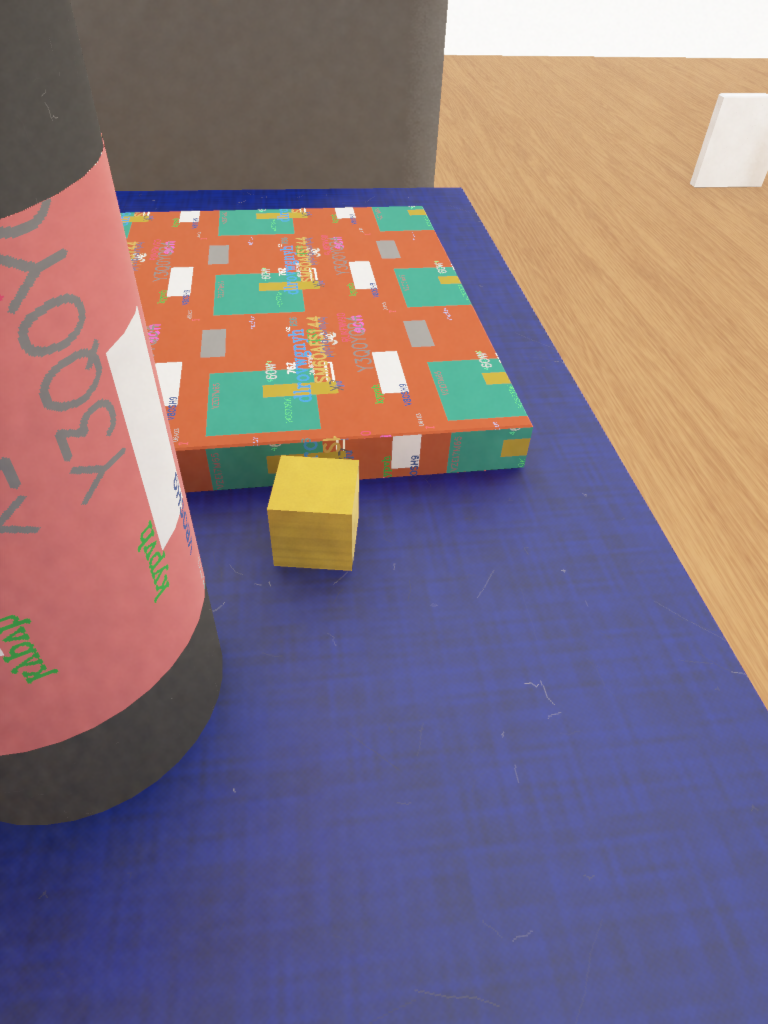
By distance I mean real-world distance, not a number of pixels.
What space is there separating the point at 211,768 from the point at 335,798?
1.47 inches

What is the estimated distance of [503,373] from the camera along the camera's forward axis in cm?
31.2

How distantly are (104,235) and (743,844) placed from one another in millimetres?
214

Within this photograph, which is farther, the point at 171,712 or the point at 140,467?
the point at 171,712

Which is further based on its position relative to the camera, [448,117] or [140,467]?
[448,117]

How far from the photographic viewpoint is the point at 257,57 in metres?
0.614

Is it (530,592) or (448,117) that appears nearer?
(530,592)

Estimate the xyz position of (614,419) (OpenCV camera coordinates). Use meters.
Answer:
(0.491, -0.197, 1.448)

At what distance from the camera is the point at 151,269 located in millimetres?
377

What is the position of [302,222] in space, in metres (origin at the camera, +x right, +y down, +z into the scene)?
(-0.052, -0.183, 0.431)

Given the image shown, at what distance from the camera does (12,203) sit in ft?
0.311

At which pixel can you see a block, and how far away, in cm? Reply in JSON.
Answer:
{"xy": [314, 512], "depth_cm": 23.4}

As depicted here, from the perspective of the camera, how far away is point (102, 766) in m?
0.175

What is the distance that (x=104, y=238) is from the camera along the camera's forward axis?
0.380ft

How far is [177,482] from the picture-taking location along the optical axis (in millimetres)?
164

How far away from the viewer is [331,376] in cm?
30.6

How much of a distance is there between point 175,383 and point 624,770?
0.231m

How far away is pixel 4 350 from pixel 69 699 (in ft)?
0.278
